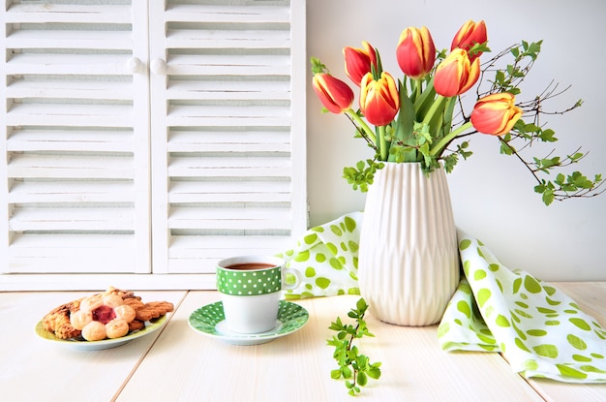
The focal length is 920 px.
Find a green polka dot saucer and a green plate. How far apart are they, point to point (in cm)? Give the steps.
Green polka dot saucer: at (222, 332), depth ≈ 108.8 cm
Green plate: at (103, 343), depth ≈ 104.0 cm
Offset in the image plane ≈ 13.0 cm
Depth offset = 108.8 - 104.0 = 4.8 cm
Distance = sqrt(offset in the image plane^2 + depth offset^2) = sqrt(13.0^2 + 4.8^2) = 13.9 cm
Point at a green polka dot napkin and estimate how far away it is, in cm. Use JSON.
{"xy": [327, 259], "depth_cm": 129.1}
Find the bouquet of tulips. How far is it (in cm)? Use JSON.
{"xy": [442, 110], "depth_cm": 113.4}
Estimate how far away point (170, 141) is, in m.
1.305
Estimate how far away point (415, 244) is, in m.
1.127
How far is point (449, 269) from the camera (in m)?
1.146
